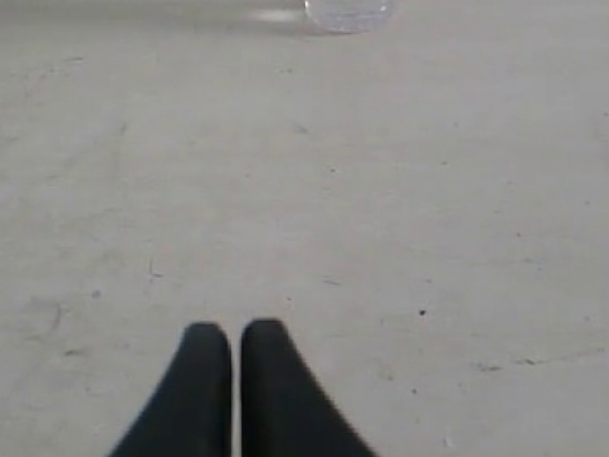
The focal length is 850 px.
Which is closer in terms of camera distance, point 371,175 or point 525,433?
point 525,433

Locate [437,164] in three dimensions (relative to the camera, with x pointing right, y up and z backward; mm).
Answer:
(70, 34, -457)

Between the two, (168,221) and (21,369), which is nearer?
(21,369)

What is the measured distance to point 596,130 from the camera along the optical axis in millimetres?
474

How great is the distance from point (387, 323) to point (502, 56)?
0.247 m

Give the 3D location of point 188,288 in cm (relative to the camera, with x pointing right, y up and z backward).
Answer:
(-5.4, -2.8, -39.4)

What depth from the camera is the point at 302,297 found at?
1.265 ft

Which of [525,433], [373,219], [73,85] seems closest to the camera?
[525,433]

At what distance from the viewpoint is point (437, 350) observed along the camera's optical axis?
35.8 centimetres

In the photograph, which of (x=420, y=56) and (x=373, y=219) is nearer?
(x=373, y=219)

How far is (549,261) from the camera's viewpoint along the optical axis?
39.6cm

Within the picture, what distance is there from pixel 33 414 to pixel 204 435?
279mm

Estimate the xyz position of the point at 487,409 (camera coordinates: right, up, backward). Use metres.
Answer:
(0.068, -0.067, -0.335)

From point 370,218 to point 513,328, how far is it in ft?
0.305

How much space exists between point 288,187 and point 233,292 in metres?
0.082

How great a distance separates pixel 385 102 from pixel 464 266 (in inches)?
5.85

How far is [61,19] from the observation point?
633 mm

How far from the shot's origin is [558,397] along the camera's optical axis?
33.8cm

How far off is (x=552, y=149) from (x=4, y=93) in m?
0.344

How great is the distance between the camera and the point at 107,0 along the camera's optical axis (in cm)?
65.6

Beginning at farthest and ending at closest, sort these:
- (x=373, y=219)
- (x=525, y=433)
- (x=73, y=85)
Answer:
(x=73, y=85)
(x=373, y=219)
(x=525, y=433)

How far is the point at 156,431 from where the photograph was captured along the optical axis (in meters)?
0.088

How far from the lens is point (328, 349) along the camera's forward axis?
1.187 feet
